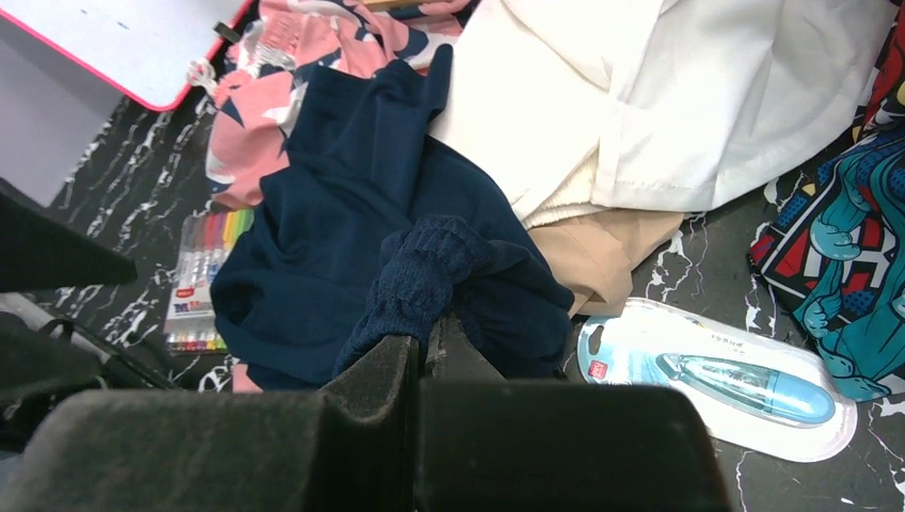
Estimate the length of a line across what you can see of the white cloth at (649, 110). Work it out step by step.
True size ≈ 29.9 cm
Endpoints: (445, 110), (854, 110)
Apparent size = 854 − 445 = 409 px
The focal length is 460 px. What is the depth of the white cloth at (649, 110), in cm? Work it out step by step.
Distance from the camera = focal length × true size ÷ apparent size = 460 × 29.9 ÷ 409 = 33.6 cm
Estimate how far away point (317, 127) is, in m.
0.403
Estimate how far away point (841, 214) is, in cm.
28.3
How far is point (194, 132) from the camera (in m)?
0.547
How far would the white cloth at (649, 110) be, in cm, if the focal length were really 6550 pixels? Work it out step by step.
Distance from the camera = focal length × true size ÷ apparent size = 6550 × 29.9 ÷ 409 = 478.8 cm
